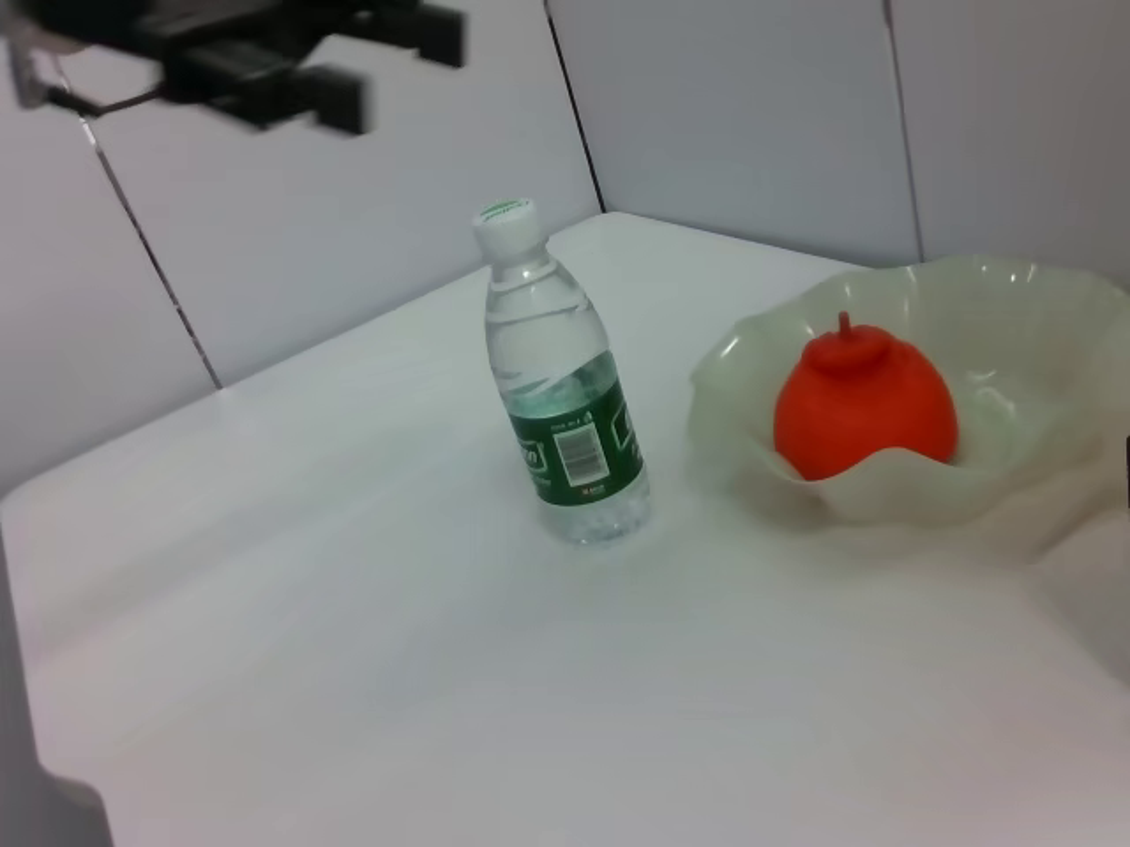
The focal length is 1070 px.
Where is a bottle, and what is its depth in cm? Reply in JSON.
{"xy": [565, 406], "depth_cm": 51.4}
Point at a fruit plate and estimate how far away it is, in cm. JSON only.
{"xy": [987, 297], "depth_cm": 58.2}
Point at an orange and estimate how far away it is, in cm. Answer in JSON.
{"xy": [867, 410], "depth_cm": 51.0}
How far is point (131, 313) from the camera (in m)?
0.88
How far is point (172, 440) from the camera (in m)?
0.84
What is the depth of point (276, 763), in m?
0.48
